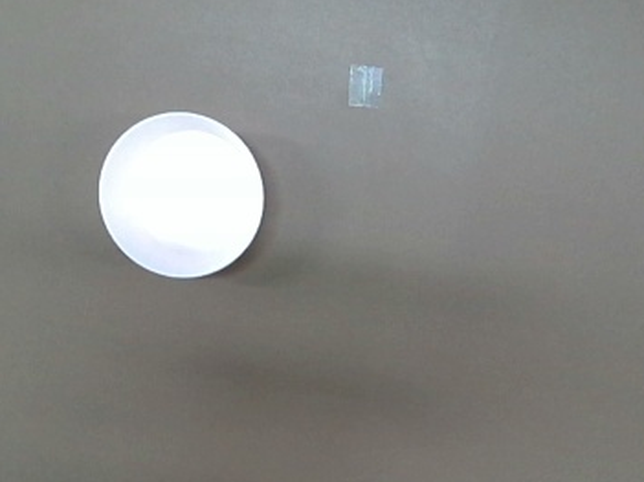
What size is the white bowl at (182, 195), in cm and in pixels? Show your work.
Real span ≈ 12.6 cm
Edge pixels: (180, 112), (180, 277)
Span in pixels = 277 - 112 = 165 px
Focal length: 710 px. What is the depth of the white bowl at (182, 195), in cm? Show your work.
Distance = focal length × real span / span in pixels = 710 × 12.6 / 165 = 54.2 cm
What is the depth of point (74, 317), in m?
0.582
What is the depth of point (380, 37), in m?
0.529
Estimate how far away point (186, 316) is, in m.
0.580
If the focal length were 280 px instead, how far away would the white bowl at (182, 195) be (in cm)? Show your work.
Distance = focal length × real span / span in pixels = 280 × 12.6 / 165 = 21.4 cm
